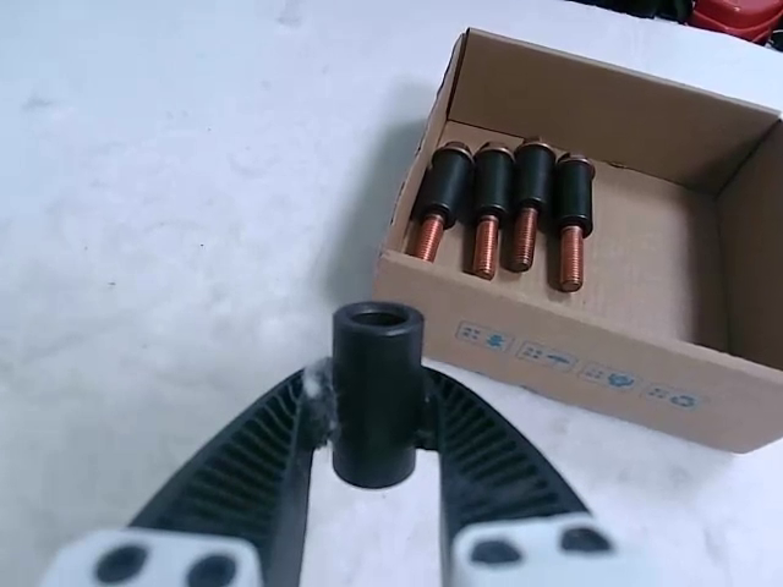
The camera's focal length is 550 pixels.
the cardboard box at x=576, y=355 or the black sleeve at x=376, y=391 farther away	the cardboard box
